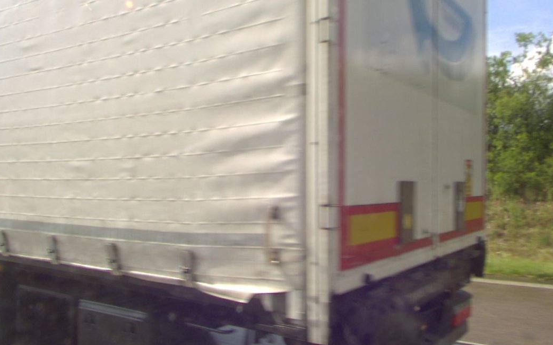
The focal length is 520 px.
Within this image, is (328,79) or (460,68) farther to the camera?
(460,68)

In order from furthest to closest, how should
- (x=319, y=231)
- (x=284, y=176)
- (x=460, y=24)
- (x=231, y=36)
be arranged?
(x=460, y=24)
(x=231, y=36)
(x=284, y=176)
(x=319, y=231)

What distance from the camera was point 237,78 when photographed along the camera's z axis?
7.40 feet

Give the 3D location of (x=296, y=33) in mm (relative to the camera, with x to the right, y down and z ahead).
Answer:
(82, -533, 2078)

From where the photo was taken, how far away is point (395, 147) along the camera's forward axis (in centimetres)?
198

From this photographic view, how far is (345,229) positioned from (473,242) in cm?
146

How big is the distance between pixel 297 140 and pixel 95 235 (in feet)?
4.06

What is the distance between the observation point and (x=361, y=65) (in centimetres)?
196

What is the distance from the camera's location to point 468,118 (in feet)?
9.73

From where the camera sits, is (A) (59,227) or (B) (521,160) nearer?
(A) (59,227)

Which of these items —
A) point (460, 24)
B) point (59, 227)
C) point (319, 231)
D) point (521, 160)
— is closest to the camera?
point (319, 231)

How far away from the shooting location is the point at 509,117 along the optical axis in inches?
155

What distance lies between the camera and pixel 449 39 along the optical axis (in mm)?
2601

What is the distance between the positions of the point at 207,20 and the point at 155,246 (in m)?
1.02

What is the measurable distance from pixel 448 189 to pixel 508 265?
1568 mm

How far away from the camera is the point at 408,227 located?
2262mm

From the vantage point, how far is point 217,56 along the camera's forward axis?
2313mm

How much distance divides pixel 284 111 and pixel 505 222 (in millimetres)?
2465

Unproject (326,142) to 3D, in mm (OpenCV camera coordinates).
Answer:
(195, -113, 2012)

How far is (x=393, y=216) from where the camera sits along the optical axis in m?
2.07

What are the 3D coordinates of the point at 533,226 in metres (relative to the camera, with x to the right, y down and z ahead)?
(6.96, 1.40, 13.86)

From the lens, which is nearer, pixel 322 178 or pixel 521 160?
pixel 322 178

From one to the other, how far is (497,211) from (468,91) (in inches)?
43.7
